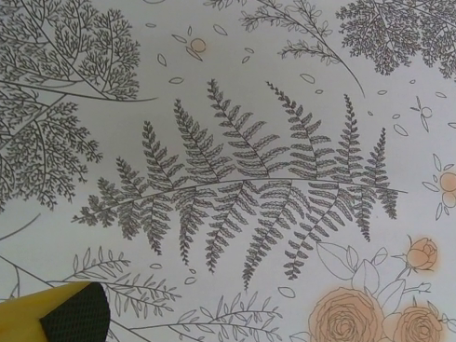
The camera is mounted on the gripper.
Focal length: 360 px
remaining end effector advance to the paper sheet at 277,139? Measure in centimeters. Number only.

10.3

